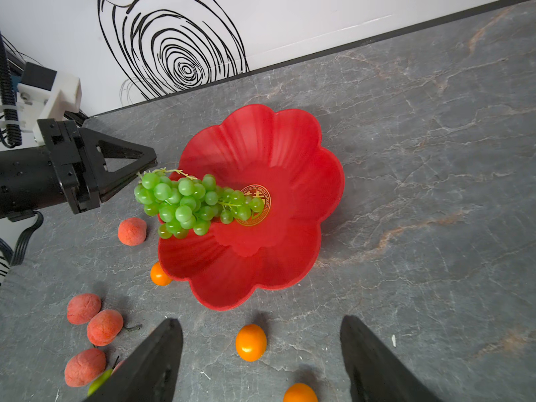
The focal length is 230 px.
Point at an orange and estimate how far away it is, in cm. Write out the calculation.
Position in the image: (251, 342)
Edge pixels: (239, 332), (263, 353)
Size in the image = sqrt((263 - 239)^2 + (353 - 332)^2) = 32 px
True size ≈ 3.2 cm
Distance = focal length * true size / size in the image = 230 * 3.2 / 32 = 23.0 cm
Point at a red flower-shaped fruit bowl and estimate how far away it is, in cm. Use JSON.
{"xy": [259, 146], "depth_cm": 33.9}
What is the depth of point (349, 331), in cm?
8.6
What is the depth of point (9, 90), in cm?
21.9
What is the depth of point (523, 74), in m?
0.250
